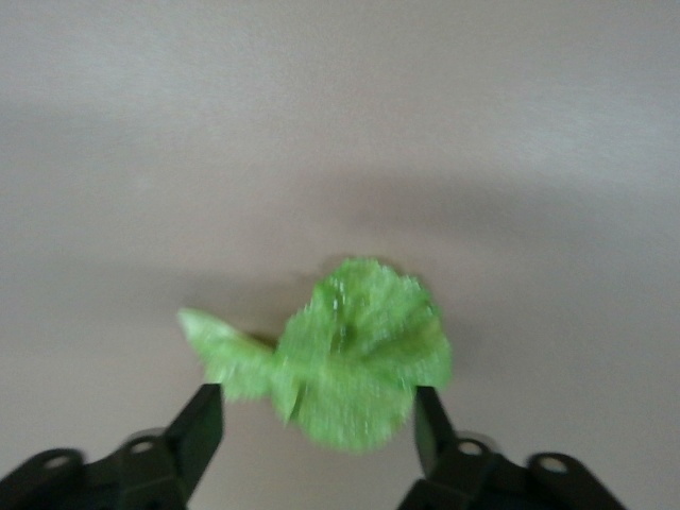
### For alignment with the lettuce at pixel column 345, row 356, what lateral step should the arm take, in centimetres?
right 1.2 cm

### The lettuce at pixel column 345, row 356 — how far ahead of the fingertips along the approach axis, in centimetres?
8.9 cm

